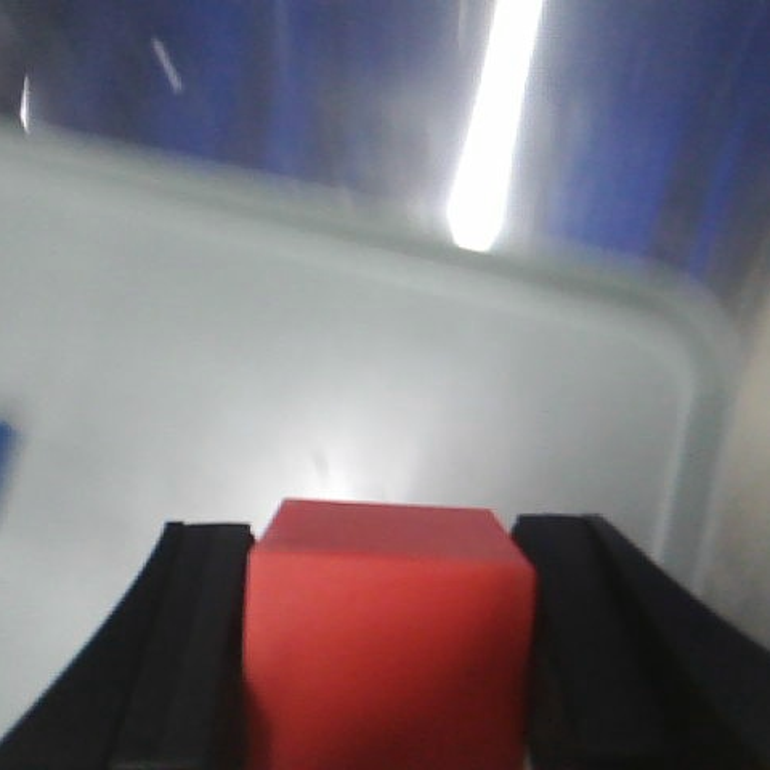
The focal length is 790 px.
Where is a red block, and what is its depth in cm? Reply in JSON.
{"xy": [387, 637], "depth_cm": 9.1}
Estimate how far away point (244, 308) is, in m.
0.26
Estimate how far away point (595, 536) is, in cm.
10.7
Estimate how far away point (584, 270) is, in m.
0.25
